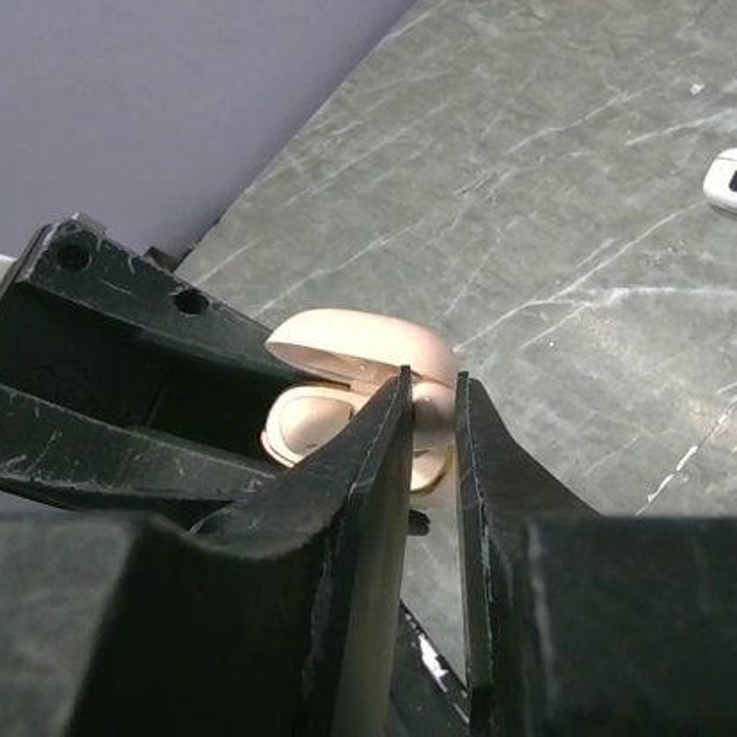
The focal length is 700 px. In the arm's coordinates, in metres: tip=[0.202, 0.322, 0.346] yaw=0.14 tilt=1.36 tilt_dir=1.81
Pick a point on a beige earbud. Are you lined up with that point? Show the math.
Beige earbud: pixel (352, 347)
Going straight down, the gripper lands at: (692, 560)
Gap right in the picture ≈ -0.022 m
Gap up in the picture ≈ 0.014 m
Picture right, in the arm's axes = (cos(yaw), sin(yaw)) = (cos(0.14), sin(0.14)) = (0.990, 0.140)
Picture up, in the arm's axes = (-sin(yaw), cos(yaw)) = (-0.140, 0.990)
Move = gap right × picture right + gap up × picture up = -0.022 × (0.990, 0.140) + 0.014 × (-0.140, 0.990) = (-0.024, 0.011) m
New position = tip + move = (0.202, 0.322) + (-0.024, 0.011) = (0.178, 0.333) m
Distance to move = √((-0.024)² + 0.011²) = 0.026 m
Lined up (within 0.02 m)? 0.026 ≥ 0.02, so no
